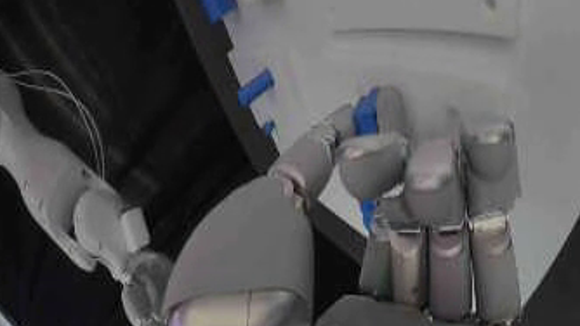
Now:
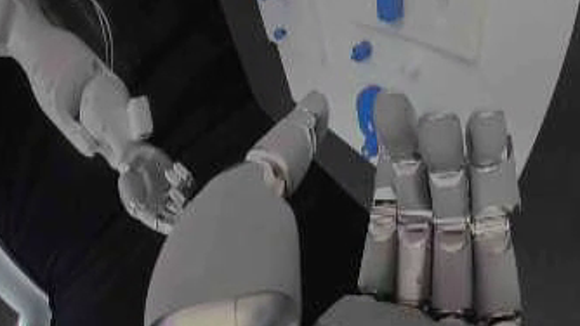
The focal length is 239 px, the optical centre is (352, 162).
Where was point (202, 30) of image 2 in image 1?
[195, 104]
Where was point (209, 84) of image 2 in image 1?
[208, 156]
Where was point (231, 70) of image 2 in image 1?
[229, 139]
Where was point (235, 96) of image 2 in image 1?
[235, 164]
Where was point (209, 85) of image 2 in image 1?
[208, 158]
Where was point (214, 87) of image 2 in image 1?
[214, 159]
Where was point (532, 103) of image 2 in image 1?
[560, 219]
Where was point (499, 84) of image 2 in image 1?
[522, 201]
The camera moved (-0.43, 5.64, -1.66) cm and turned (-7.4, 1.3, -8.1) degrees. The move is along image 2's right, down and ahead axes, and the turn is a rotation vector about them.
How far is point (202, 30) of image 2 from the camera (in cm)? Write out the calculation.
In image 1: (195, 104)
Lens distortion: too large to triangulate
Depth by eye ~ 93.4 cm
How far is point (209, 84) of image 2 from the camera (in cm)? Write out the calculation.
In image 1: (208, 156)
Lens distortion: too large to triangulate
Depth by eye ~ 111.8 cm
